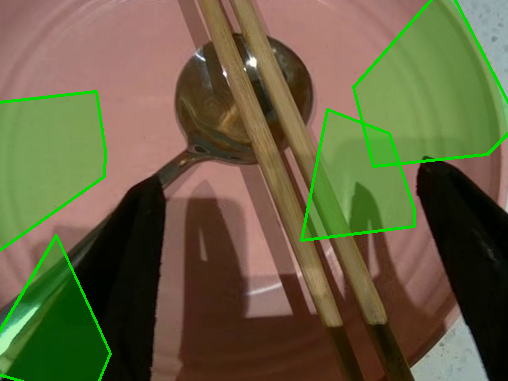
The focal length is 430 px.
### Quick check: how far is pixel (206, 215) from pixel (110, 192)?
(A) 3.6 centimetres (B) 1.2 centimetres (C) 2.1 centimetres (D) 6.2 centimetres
A

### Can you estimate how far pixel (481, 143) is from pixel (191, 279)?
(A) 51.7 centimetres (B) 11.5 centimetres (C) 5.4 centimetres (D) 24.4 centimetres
B

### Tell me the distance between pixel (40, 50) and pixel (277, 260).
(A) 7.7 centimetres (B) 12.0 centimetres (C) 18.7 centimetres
B

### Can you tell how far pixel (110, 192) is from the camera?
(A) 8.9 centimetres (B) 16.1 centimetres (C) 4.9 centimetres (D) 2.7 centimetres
B

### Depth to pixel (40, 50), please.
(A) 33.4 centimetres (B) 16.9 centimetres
B

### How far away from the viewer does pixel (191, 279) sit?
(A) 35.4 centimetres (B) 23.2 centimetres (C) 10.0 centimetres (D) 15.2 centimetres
D

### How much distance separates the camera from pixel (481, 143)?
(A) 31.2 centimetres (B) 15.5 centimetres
B

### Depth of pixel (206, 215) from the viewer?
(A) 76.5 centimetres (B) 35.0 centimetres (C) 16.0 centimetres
C

